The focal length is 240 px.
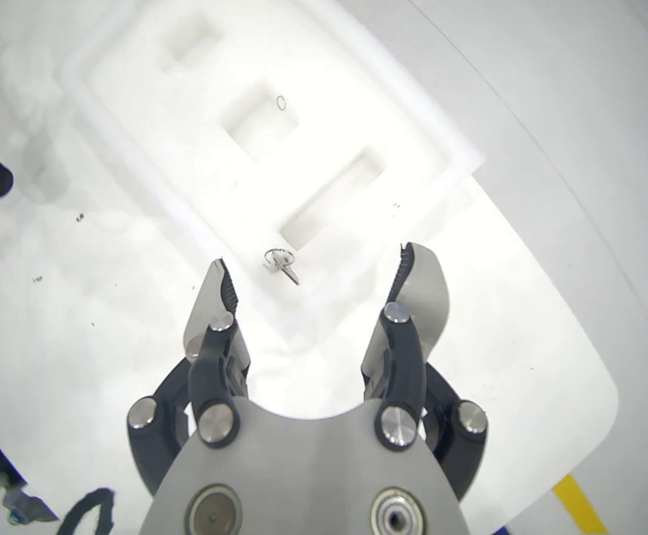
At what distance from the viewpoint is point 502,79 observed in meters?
0.758

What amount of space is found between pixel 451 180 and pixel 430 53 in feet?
3.003

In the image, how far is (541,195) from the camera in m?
0.766

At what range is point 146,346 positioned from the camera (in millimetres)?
228

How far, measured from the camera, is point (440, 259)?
217mm

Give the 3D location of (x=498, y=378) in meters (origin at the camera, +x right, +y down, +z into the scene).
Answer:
(0.177, 0.114, 0.219)

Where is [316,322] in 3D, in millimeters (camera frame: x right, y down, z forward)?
(1, 58, 223)

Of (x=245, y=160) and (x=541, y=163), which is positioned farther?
(x=541, y=163)

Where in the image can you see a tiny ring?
[282,102]

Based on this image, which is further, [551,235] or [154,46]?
[551,235]

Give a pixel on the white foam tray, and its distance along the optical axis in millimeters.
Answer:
(455, 157), 177 millimeters

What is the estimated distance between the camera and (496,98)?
0.760 m

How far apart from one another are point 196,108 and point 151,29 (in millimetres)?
82

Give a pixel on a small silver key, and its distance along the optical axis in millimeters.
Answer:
(283, 263), 189 millimeters

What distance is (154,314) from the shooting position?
0.226 m

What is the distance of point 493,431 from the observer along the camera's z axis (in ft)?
0.723

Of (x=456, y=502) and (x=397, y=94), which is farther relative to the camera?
(x=397, y=94)

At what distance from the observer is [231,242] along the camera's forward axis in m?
0.189

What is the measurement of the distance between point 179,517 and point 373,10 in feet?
3.886

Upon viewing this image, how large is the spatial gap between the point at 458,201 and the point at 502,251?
2.43 inches
